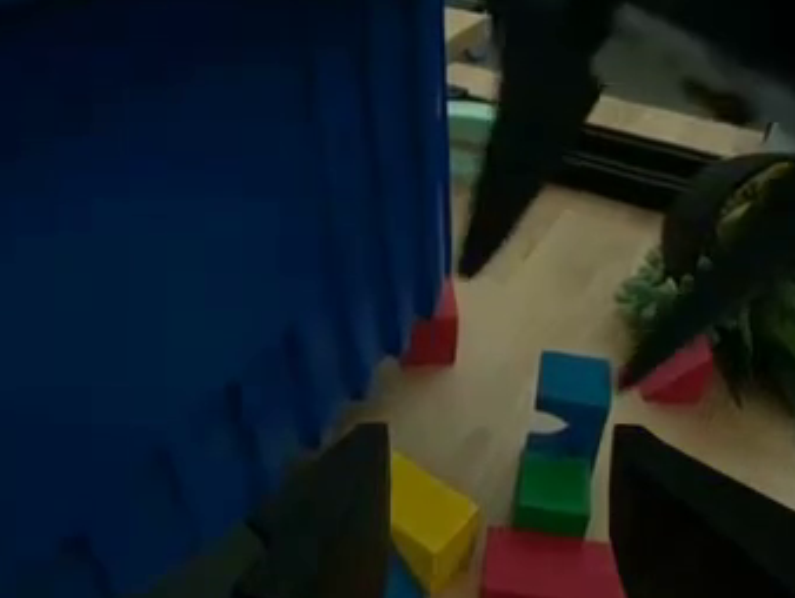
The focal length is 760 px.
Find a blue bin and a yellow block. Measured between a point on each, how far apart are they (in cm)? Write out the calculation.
Blue bin: at (62, 116), depth: about 15.1 cm
Yellow block: at (433, 516), depth: about 29.4 cm
Difference in the image plane: about 13.7 cm
Depth difference = 29.4 - 15.1 = 14.3 cm
Distance = sqrt(difference in the image plane^2 + depth difference^2) = sqrt(13.7^2 + 14.3^2) = 19.8 cm
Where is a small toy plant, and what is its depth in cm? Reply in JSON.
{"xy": [789, 344], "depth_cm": 37.2}
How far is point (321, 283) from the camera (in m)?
0.27
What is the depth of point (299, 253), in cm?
24.7
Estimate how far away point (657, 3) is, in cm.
18.7
